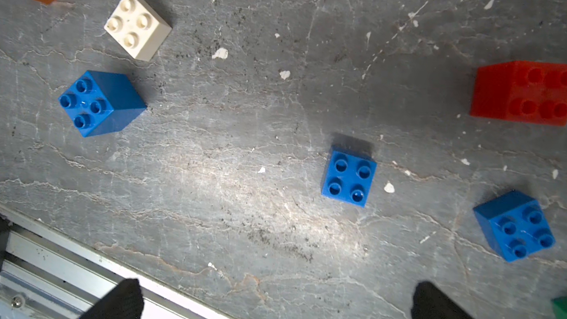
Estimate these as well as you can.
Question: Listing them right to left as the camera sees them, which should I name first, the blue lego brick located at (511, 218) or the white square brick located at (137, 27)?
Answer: the blue lego brick

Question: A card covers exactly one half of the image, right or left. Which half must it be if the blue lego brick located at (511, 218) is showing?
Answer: left

